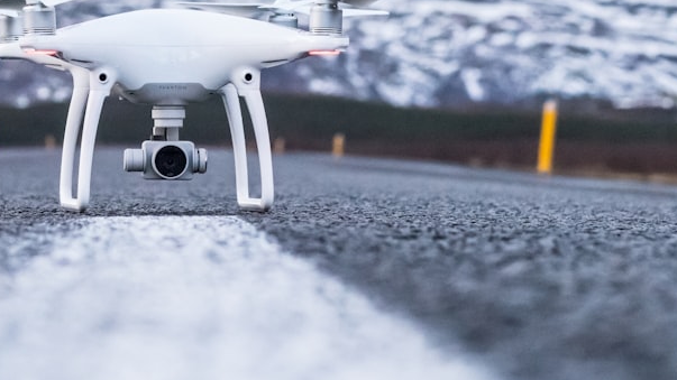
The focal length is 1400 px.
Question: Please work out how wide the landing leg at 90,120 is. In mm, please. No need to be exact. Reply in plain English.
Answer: Edge to edge, the landing leg at 90,120 spans 26 millimeters.

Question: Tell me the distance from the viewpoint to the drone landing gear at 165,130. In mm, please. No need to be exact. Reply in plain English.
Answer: The estimated depth of the drone landing gear at 165,130 from the camera is 1199 millimeters.

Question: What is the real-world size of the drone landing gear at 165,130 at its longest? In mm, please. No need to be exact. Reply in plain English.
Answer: From one end to the other, the drone landing gear at 165,130 is roughly 175 millimeters.

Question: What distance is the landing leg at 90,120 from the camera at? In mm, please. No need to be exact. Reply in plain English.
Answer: The camera sees the landing leg at 90,120 at a depth of 1156 millimeters.

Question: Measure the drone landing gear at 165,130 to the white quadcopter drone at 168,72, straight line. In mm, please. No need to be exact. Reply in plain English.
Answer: The estimated distance from the white quadcopter drone at 168,72 to the drone landing gear at 165,130 is 67 millimeters.

